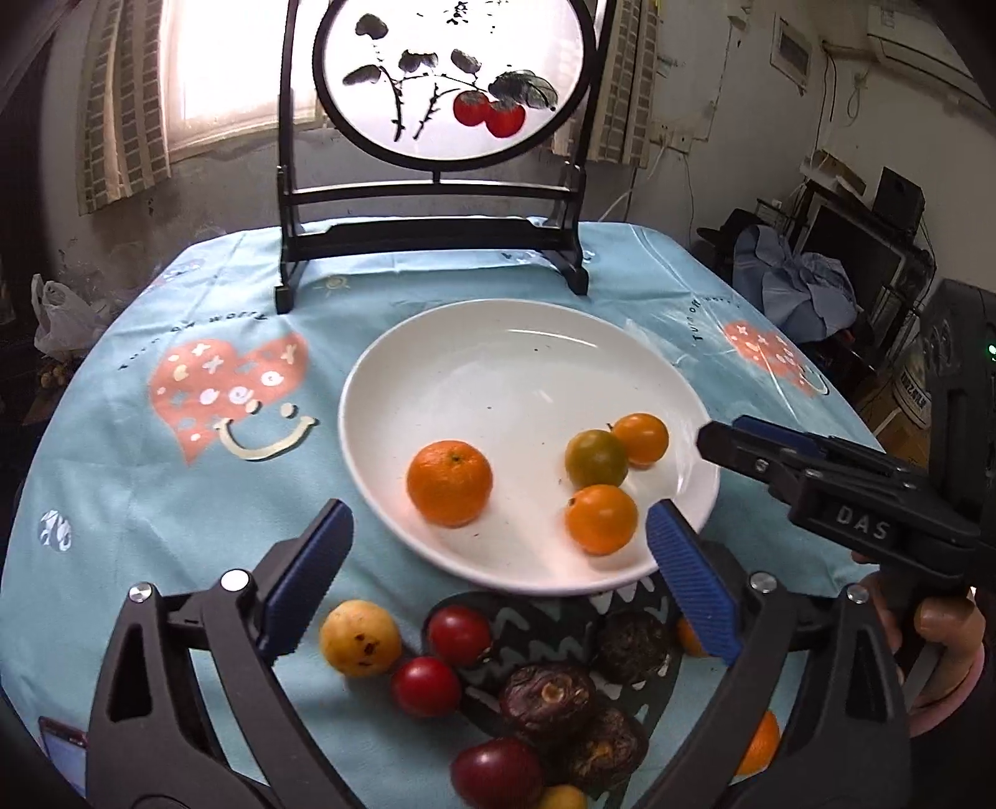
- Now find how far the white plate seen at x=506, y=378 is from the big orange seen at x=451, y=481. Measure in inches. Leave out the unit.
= 5.3
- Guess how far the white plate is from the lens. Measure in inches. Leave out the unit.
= 12.0
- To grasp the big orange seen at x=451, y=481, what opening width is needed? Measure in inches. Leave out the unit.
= 1.7
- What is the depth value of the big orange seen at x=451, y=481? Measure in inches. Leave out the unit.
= 7.3
